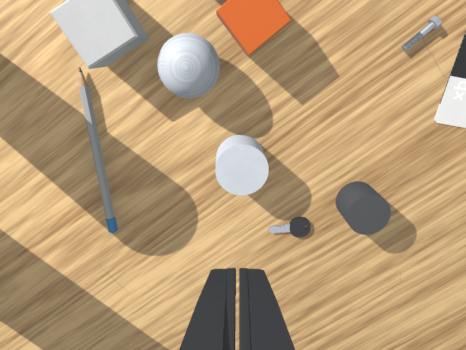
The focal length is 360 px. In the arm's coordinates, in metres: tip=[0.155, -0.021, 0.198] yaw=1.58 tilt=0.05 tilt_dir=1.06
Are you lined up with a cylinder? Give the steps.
Cylinder: at (241, 165)
Going straight down, the gripper lands at: (227, 130)
Offset right in the image ≈ 0.010 m
Offset up in the image ≈ -0.019 m
Image right, in the arm's axes = (cos(yaw), sin(yaw)) = (cos(1.58), sin(1.58)) = (-0.009, 1.000)
Image up, in the arm's axes = (-sin(yaw), cos(yaw)) = (-1.000, -0.009)
Move = offset right × image right + offset up × image up = 0.010 × (-0.009, 1.000) + (-0.019) × (-1.000, -0.009) = (0.019, 0.010) m
New position = tip + move = (0.155, -0.021) + (0.019, 0.010) = (0.174, -0.011) m
Distance to move = √(0.019² + 0.010²) = 0.021 m
Lined up (within 0.02 m)? 0.021 ≥ 0.02, so no
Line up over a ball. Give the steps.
Ball: at (188, 65)
Going straight down, the gripper lands at: (227, 130)
Offset right in the image ≈ -0.026 m
Offset up in the image ≈ 0.051 m
Image right, in the arm's axes = (cos(yaw), sin(yaw)) = (cos(1.58), sin(1.58)) = (-0.009, 1.000)
Image up, in the arm's axes = (-sin(yaw), cos(yaw)) = (-1.000, -0.009)
Move = offset right × image right + offset up × image up = -0.026 × (-0.009, 1.000) + 0.051 × (-1.000, -0.009) = (-0.051, -0.026) m
New position = tip + move = (0.155, -0.021) + (-0.051, -0.026) = (0.104, -0.047) m
Distance to move = √((-0.051)² + (-0.026)²) = 0.057 m
Lined up already (within 0.02 m)? 0.057 ≥ 0.02, so no
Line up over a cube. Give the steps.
Cube: at (253, 21)
Going straight down, the gripper lands at: (227, 130)
Offset right in the image ≈ 0.016 m
Offset up in the image ≈ 0.078 m
Image right, in the arm's axes = (cos(yaw), sin(yaw)) = (cos(1.58), sin(1.58)) = (-0.009, 1.000)
Image up, in the arm's axes = (-sin(yaw), cos(yaw)) = (-1.000, -0.009)
Move = offset right × image right + offset up × image up = 0.016 × (-0.009, 1.000) + 0.078 × (-1.000, -0.009) = (-0.078, 0.015) m
New position = tip + move = (0.155, -0.021) + (-0.078, 0.015) = (0.077, -0.006) m
Distance to move = √((-0.078)² + 0.015²) = 0.079 m
Lined up already (within 0.02 m)? 0.079 ≥ 0.02, so no
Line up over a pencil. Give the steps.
Pencil: at (97, 152)
Going straight down, the gripper lands at: (227, 130)
Offset right in the image ≈ -0.102 m
Offset up in the image ≈ -0.016 m
Image right, in the arm's axes = (cos(yaw), sin(yaw)) = (cos(1.58), sin(1.58)) = (-0.009, 1.000)
Image up, in the arm's axes = (-sin(yaw), cos(yaw)) = (-1.000, -0.009)
Move = offset right × image right + offset up × image up = -0.102 × (-0.009, 1.000) + (-0.016) × (-1.000, -0.009) = (0.017, -0.102) m
New position = tip + move = (0.155, -0.021) + (0.017, -0.102) = (0.172, -0.123) m
Distance to move = √(0.017² + (-0.102)²) = 0.103 m
Lined up already (within 0.02 m)? 0.103 ≥ 0.02, so no
